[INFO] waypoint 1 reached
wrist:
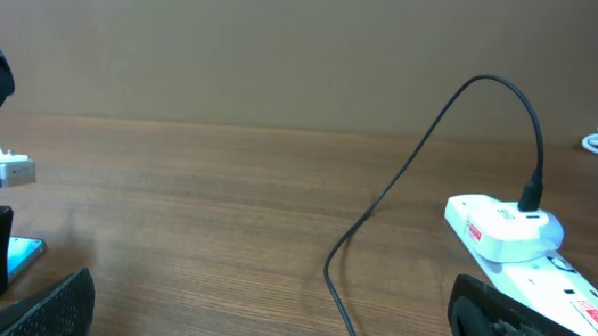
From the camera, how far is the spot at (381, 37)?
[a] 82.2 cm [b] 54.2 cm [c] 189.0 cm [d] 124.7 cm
[b]
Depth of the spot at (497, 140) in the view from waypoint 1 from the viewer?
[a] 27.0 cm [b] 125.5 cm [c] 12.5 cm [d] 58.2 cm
[d]
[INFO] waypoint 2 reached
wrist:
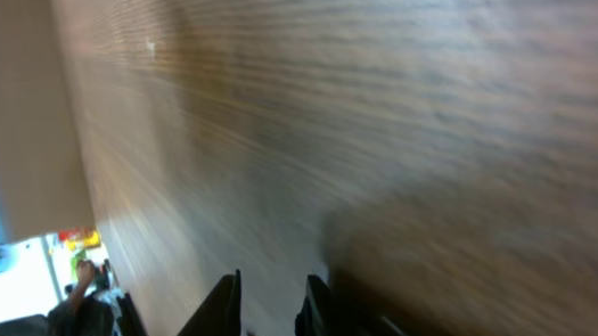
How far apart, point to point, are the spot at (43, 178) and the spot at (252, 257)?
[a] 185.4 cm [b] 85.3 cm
[b]
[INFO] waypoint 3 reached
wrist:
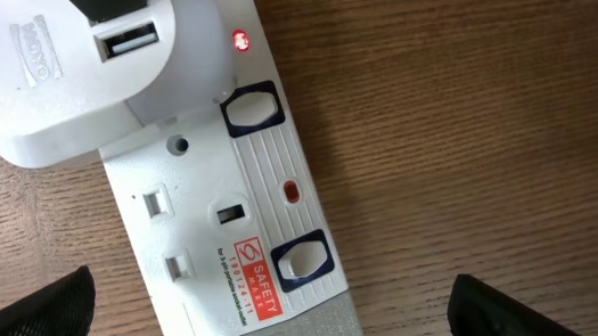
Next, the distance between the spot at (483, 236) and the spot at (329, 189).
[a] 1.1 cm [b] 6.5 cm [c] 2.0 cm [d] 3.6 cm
[b]
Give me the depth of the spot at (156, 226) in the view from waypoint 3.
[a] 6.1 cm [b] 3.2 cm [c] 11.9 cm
[c]
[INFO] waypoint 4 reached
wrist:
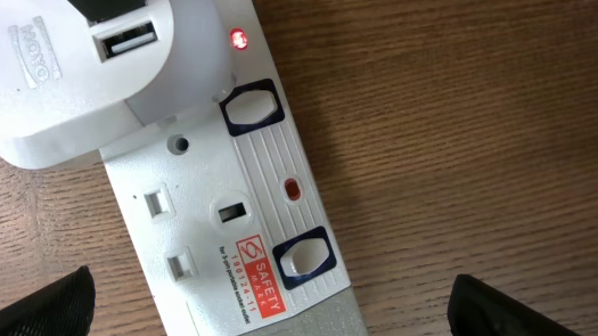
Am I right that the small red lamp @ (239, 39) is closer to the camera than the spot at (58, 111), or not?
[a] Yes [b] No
[b]
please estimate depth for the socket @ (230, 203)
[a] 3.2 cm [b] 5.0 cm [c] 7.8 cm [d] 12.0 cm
[d]
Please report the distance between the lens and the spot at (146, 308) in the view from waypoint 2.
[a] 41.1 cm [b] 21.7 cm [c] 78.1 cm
[a]
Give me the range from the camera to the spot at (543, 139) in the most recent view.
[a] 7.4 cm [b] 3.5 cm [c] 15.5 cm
[c]
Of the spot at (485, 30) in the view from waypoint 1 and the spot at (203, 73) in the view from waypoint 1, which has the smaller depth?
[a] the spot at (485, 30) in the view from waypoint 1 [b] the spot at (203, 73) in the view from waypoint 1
[a]
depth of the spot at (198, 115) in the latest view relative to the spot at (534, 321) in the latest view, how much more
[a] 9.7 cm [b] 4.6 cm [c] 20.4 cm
[b]
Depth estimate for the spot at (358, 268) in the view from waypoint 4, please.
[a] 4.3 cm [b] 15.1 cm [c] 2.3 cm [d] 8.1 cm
[b]
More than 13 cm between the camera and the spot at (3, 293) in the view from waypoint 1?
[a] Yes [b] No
[a]
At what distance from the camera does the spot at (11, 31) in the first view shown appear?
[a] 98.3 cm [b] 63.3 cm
[b]
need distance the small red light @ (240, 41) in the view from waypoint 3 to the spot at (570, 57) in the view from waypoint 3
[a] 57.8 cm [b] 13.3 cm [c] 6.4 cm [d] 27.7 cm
[b]
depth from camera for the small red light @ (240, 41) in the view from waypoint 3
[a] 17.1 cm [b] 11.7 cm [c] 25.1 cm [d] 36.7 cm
[b]
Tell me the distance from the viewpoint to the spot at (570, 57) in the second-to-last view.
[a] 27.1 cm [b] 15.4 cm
[b]
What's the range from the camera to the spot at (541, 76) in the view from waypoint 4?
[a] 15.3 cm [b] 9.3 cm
[a]
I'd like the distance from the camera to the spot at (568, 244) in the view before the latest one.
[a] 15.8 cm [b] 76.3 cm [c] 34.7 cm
[a]
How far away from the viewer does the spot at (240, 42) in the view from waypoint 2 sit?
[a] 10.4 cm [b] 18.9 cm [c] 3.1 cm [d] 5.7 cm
[a]
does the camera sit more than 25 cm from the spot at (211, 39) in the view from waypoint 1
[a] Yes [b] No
[a]
